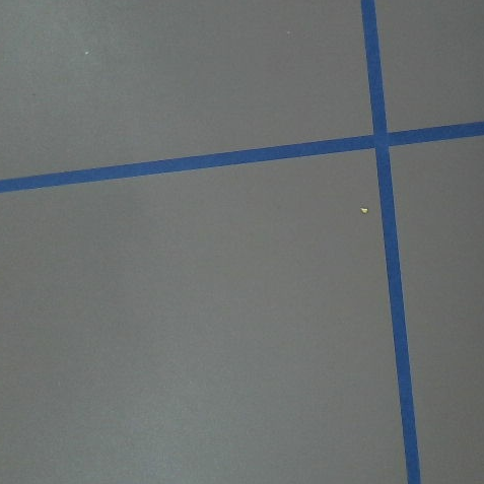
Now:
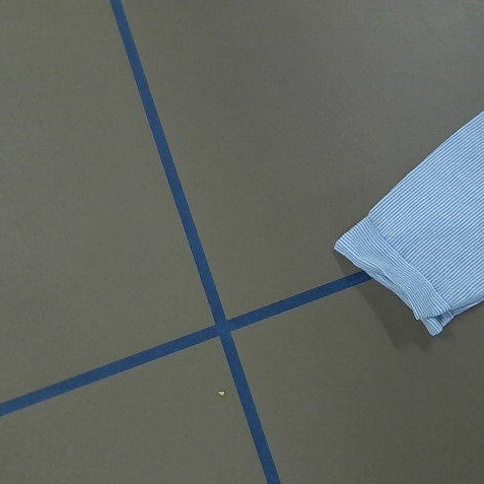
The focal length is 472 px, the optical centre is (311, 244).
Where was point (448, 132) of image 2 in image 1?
out of view
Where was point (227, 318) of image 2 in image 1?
[388, 130]
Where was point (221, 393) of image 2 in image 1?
[364, 210]
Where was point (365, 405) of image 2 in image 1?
out of view
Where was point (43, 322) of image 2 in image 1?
[191, 87]
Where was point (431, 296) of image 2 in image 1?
out of view
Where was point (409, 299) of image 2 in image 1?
out of view
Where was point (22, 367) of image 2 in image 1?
[164, 131]
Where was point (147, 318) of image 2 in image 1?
[301, 108]
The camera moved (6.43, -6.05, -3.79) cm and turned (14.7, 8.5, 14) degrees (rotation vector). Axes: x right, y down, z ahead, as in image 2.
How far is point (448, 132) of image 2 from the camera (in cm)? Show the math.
In image 1: out of view, so can't triangulate
Depth ≈ 43.7 cm
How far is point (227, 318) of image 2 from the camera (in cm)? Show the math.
In image 1: (388, 130)
Lens distortion: small
Without the rotation = (388, 130) rotated by (-14.7, -8.5, -14) degrees = (302, 247)
Parallax in x = 302 - 227 = 75 px
Pixels from centre = 302 - 311 = -9 px
Depth = (focal length * move right - pixels from centre * move ahead) / parallax = (472 * 6.43 - (-9) * (-3.79)) / 75 = (3034.96 - 34.11) / 75 = 3000.85 / 75 = 40.0 cm
